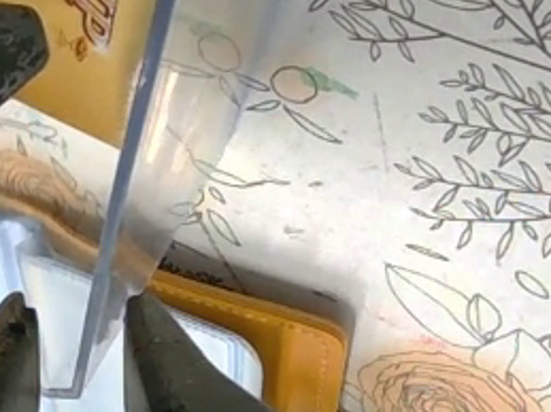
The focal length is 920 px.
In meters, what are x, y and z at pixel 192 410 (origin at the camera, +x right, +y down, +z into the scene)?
(-0.009, 0.021, 0.095)

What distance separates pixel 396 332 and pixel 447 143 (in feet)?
0.176

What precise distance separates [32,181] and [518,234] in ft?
0.352

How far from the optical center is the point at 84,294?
216 mm

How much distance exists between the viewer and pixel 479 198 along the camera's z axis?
17.1cm

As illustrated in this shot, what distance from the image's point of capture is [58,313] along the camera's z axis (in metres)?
0.229

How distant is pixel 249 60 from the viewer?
0.542 feet

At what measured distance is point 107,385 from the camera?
25.3 cm

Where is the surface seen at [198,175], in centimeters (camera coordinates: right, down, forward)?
(-1.6, -0.6, 18.8)

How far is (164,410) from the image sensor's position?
0.095 m

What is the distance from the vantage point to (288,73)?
16.7cm

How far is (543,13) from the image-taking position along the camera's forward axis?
0.471ft

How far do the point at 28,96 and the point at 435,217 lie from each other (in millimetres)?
81

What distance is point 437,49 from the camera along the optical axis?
0.503 feet

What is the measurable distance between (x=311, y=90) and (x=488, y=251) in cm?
4.4

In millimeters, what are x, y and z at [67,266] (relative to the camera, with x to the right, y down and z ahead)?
(-50, 15, 216)

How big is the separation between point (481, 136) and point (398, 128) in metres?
0.014
